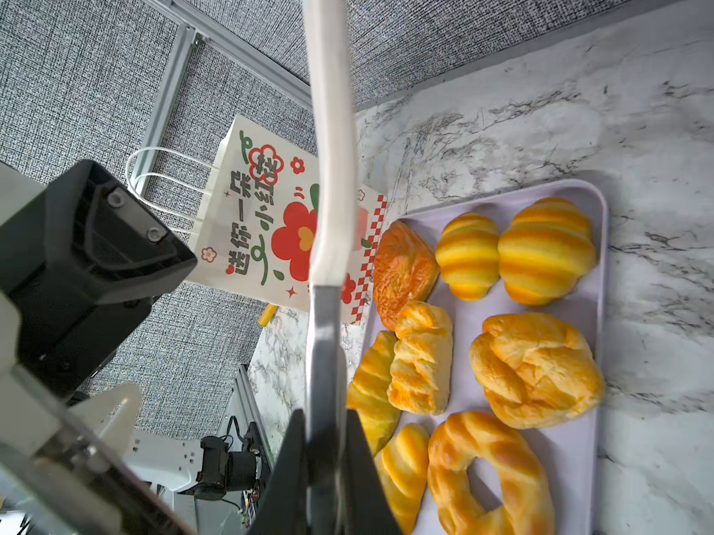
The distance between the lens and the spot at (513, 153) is 13.8 inches.
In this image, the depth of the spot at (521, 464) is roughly 9.7 inches.
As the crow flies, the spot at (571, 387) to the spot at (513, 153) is 9.4 inches.
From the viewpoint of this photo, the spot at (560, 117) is 12.6 inches away.
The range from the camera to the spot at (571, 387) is 8.7 inches.
